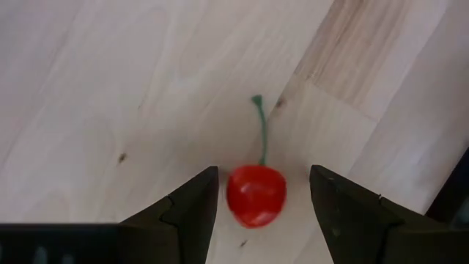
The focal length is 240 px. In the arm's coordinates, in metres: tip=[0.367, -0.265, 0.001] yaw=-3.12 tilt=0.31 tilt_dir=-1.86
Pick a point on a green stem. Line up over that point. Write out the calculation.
Green stem: at (264, 133)
Where the gripper would land: (258, 175)
Error right in the image ≈ 0.003 m
Error up in the image ≈ 0.020 m
Image right, in the arm's axes = (cos(yaw), sin(yaw)) = (cos(-3.12), sin(-3.12)) = (-1.000, -0.022)
Image up, in the arm's axes = (-sin(yaw), cos(yaw)) = (0.022, -1.000)
Move = error right × image right + error up × image up = 0.003 × (-1.000, -0.022) + 0.020 × (0.022, -1.000) = (-0.003, -0.020) m
New position = tip + move = (0.367, -0.265) + (-0.003, -0.020) = (0.364, -0.285) m
Length of the move = √((-0.003)² + (-0.020)²) = 0.02022 m
Lined up before moving (within 0.02 m)? 0.02022 ≥ 0.02, so no
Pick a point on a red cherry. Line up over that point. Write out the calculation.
Red cherry: at (255, 194)
Where the gripper would land: (258, 175)
Error right in the image ≈ -0.003 m
Error up in the image ≈ -0.004 m
Image right, in the arm's axes = (cos(yaw), sin(yaw)) = (cos(-3.12), sin(-3.12)) = (-1.000, -0.022)
Image up, in the arm's axes = (-sin(yaw), cos(yaw)) = (0.022, -1.000)
Move = error right × image right + error up × image up = -0.003 × (-1.000, -0.022) + (-0.004) × (0.022, -1.000) = (0.003, 0.004) m
New position = tip + move = (0.367, -0.265) + (0.003, 0.004) = (0.370, -0.261) m
Length of the move = √(0.003² + 0.004²) = 0.005 m
Lined up before moving (within 0.02 m)? 0.005 < 0.02, so yes
